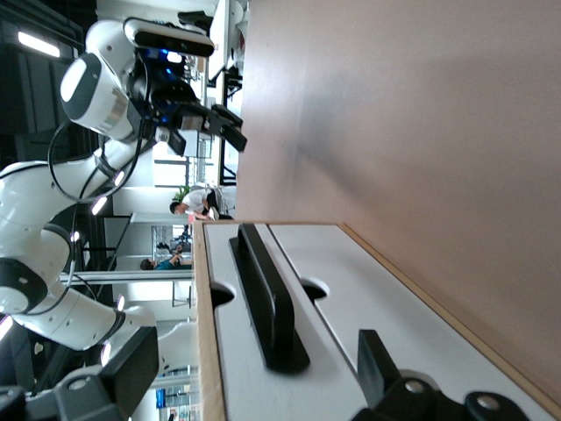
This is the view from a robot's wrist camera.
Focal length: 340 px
Moving straight along its axis, the tool tip reaches the level of the handle at 269,333 after 0.05 m.
